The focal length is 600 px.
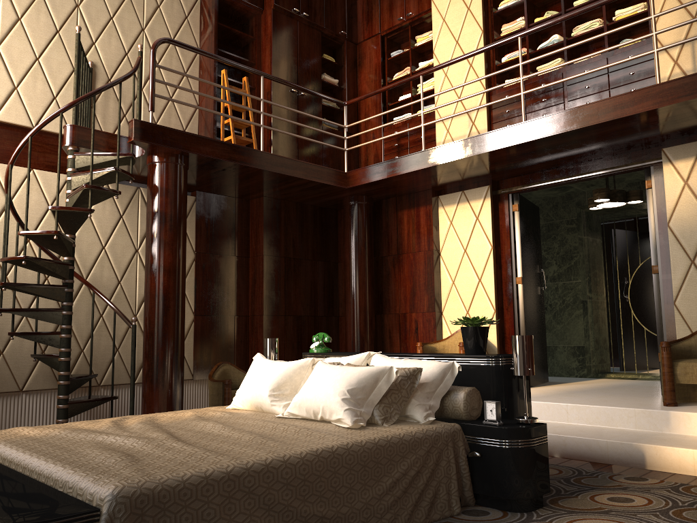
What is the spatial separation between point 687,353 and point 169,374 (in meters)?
3.69

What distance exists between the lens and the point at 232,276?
6120 millimetres

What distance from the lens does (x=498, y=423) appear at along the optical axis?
2.66 meters

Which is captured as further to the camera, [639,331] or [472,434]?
[639,331]

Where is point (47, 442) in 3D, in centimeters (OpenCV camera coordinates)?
(-117, 70, 234)

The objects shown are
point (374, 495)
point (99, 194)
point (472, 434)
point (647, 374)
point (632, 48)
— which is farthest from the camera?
point (647, 374)

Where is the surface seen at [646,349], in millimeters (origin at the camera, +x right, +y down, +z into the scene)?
(3143, 923, 6371)

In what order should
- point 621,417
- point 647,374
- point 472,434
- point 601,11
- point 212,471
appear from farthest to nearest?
point 647,374, point 601,11, point 621,417, point 472,434, point 212,471

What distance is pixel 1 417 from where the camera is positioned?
15.0 feet

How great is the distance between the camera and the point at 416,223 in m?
6.10

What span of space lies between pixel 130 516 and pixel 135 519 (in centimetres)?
2

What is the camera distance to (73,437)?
241cm

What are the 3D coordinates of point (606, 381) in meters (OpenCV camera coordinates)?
(2.59, 1.20, 6.06)

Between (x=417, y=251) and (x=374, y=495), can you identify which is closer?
(x=374, y=495)

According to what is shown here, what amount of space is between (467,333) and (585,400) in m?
1.75

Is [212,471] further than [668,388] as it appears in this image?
No

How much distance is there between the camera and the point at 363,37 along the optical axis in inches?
278

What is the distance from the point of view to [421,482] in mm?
2447

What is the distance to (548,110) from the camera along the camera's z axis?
17.5ft

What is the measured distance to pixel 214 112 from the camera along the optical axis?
16.3 ft

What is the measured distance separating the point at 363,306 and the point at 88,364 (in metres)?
2.59

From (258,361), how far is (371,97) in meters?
4.44

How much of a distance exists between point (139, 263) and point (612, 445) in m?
4.06
